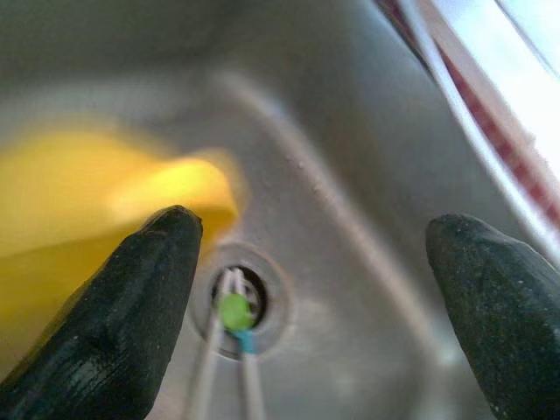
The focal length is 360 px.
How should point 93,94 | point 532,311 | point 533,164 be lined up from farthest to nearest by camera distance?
point 533,164 > point 93,94 > point 532,311

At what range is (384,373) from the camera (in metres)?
0.307

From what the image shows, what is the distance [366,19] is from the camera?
0.837 feet

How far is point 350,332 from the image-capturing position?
0.308m

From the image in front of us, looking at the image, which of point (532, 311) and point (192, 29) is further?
point (192, 29)

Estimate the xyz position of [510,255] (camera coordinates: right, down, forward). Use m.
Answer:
(0.047, 0.011, 0.070)

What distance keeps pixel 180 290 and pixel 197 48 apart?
0.246 meters

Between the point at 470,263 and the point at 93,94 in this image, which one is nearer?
the point at 470,263

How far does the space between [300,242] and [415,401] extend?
0.169 m

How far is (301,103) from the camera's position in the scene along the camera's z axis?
31.2 cm

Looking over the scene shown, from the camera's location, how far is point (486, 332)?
0.233 ft

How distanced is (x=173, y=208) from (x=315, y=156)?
0.246 meters

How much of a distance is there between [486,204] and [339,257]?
0.132 metres

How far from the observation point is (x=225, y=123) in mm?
318

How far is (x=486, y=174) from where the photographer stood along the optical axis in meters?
0.243

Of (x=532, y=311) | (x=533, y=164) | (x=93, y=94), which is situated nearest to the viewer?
(x=532, y=311)

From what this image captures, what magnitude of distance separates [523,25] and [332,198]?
0.207m

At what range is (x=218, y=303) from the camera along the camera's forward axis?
26.8 cm

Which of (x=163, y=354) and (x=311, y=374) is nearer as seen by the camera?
(x=163, y=354)

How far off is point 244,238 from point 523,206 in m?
0.209

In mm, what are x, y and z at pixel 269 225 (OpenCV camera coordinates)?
(-8, 19, 309)

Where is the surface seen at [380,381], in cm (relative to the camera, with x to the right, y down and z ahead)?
(8.9, 15.5, 30.2)

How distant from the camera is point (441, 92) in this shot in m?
0.245
